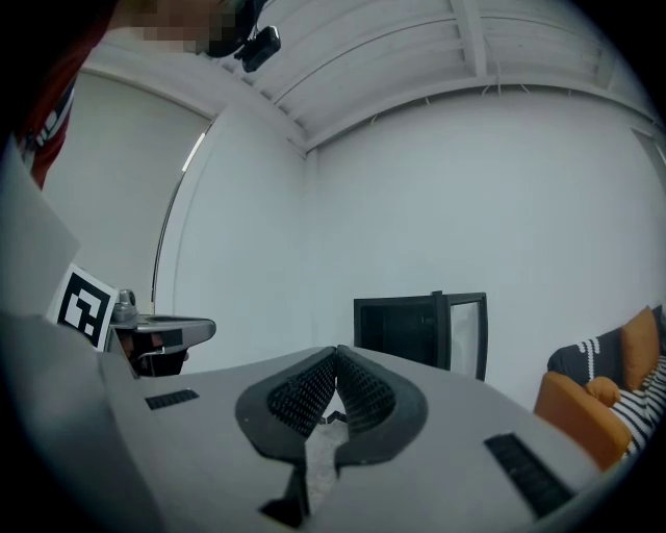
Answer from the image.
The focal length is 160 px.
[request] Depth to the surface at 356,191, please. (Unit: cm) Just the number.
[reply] 130.3
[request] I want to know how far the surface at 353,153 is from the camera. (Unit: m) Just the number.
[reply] 1.410
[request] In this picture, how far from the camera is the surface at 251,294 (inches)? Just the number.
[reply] 39.3
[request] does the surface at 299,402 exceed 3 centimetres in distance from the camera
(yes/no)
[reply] yes
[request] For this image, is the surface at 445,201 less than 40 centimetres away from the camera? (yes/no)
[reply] no
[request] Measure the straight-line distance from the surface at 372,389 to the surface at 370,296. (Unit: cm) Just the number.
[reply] 105.2
